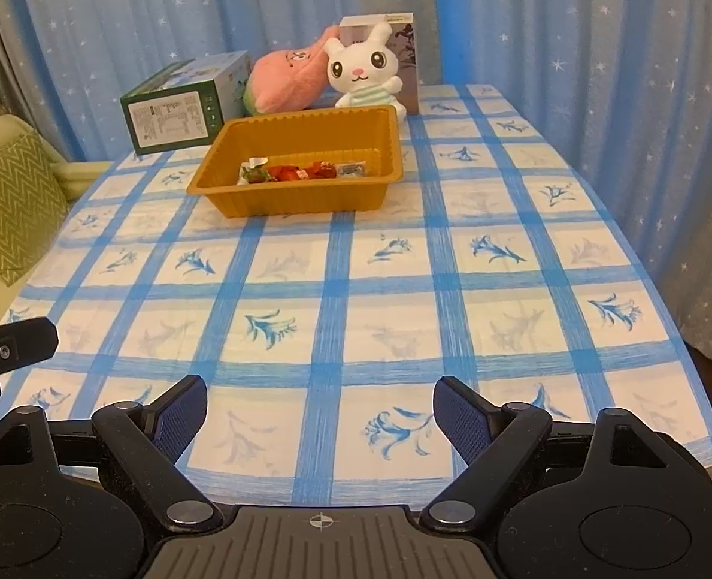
How far away from the viewer does the spot at (552, 403) sit? In inches, please. Leave out the unit. Answer: 13.5
What distance is the spot at (259, 100) from the camera at? In inches, please. Leave out the unit. Answer: 29.6
How far from the camera would you say the spot at (126, 560) is? In inches, please. Leave out the unit. Answer: 1.7
Is the spot at (3, 137) less than 18 inches out from the lens? Answer: no
What is the depth value of the spot at (596, 316)? In inches, please. Leave out the unit. Answer: 16.0
If I drew a straight line from the spot at (596, 316) to the spot at (259, 100), how long would it be? In inches, please. Leave out the unit. Answer: 25.8
Need depth of the spot at (363, 195) from the camera. In inches, please. Leave out the unit. Answer: 21.6
